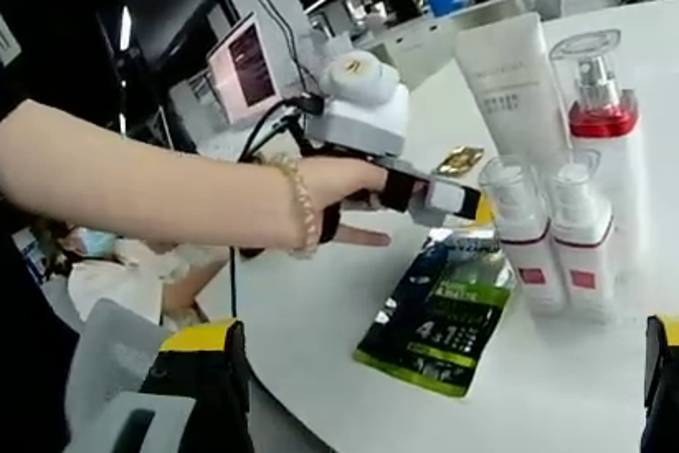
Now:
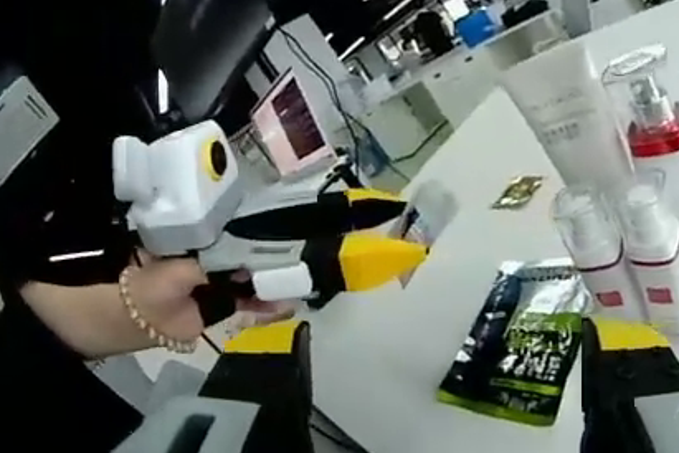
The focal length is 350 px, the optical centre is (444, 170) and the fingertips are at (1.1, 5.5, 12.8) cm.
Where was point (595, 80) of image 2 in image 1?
[543, 54]
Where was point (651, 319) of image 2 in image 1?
[573, 303]
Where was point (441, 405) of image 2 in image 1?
[358, 364]
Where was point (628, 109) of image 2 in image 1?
[573, 88]
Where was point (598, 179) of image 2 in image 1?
[531, 152]
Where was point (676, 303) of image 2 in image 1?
[599, 289]
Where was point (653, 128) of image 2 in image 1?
[596, 110]
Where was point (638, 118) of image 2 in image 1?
[582, 98]
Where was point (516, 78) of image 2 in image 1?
[464, 43]
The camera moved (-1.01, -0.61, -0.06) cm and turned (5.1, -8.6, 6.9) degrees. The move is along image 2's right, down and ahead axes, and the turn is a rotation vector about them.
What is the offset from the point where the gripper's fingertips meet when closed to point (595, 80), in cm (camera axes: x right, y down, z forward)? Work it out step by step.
Same point in image 1: (543, 54)
Lens distortion: large, but it mostly cancels out here
Without the rotation = (543, 54) rotated by (-5.1, 8.6, -6.9) degrees = (585, 68)
Parallax in y = 68 - 80 = -12 px
Pixels from centre = 68 - 170 = -102 px
Depth = (focal length * move down - pixels from centre * move ahead) / parallax = (350 * (-0.61) - (-102) * (-0.06)) / (-12) = (-213.5 - 6.12) / (-12) = -219.62 / (-12) = 18.3 cm
Right of the camera ≈ 8.7 cm
Down from the camera ≈ -5.2 cm
Offset = (right, down, depth) - fingertips = (8.7, -5.2, 18.3) - (1.1, 5.5, 12.8) = (7.6, -10.7, 5.5) cm
Between the fingers? no
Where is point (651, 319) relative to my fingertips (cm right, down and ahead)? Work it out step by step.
Same point in image 1: (573, 303)
Lens distortion: too large to triangulate
Estimated depth ≈ 17.9 cm
Right of the camera ≈ 13.2 cm
Down from the camera ≈ 9.5 cm
Offset = (right, down, depth) - fingertips = (13.2, 9.5, 17.9) - (1.1, 5.5, 12.8) = (12.1, 4.0, 5.1) cm
Between the fingers? no
